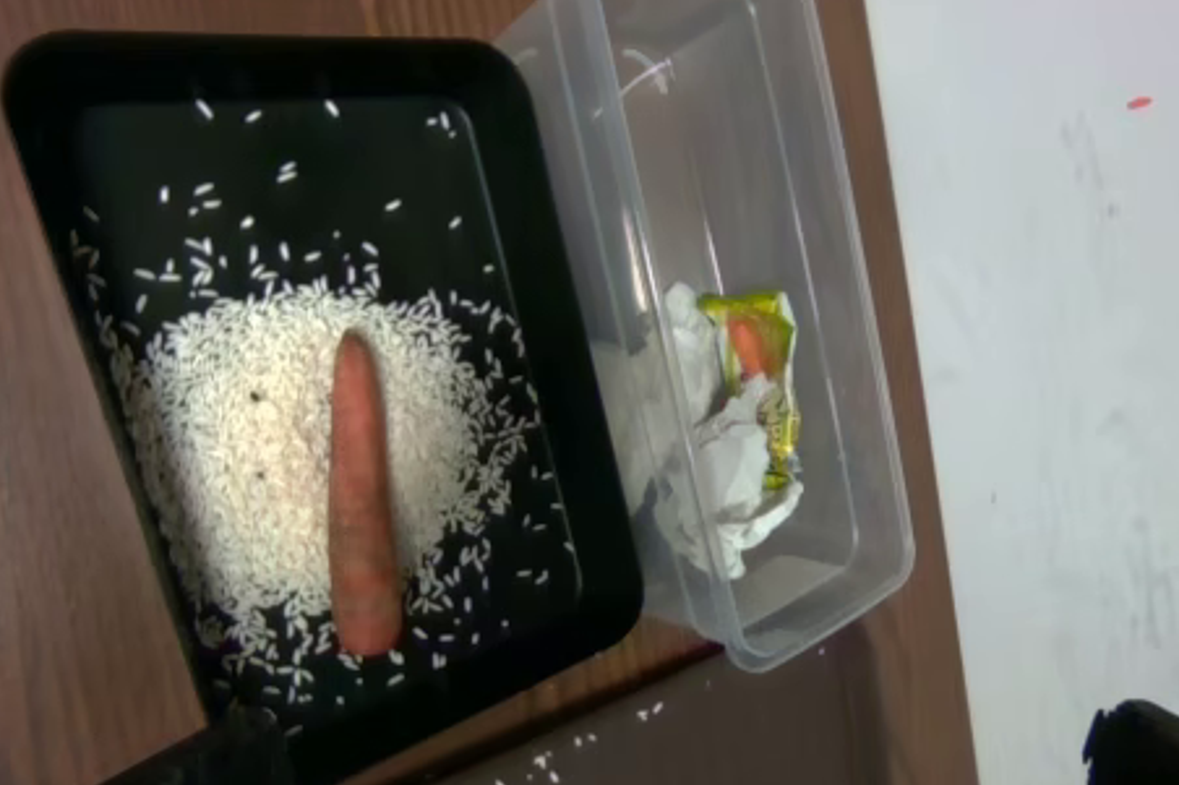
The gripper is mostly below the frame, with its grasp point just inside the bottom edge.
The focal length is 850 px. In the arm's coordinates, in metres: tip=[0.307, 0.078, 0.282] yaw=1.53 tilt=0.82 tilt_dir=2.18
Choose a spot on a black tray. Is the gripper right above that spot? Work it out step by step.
Black tray: at (113, 129)
Spot straight below the gripper: (181, 537)
Offset right in the image ≈ -0.023 m
Offset up in the image ≈ 0.148 m
Image right, in the arm's axes = (cos(yaw), sin(yaw)) = (cos(1.53), sin(1.53)) = (0.041, 0.999)
Image up, in the arm's axes = (-sin(yaw), cos(yaw)) = (-0.999, 0.041)
Move = offset right × image right + offset up × image up = -0.023 × (0.041, 0.999) + 0.148 × (-0.999, 0.041) = (-0.149, -0.017) m
Goal = tip + move = (0.307, 0.078) + (-0.149, -0.017) = (0.158, 0.061) m
Length of the move = √((-0.149)² + (-0.017)²) = 0.150 m
Lined up (within 0.02 m)? 0.150 ≥ 0.02, so no
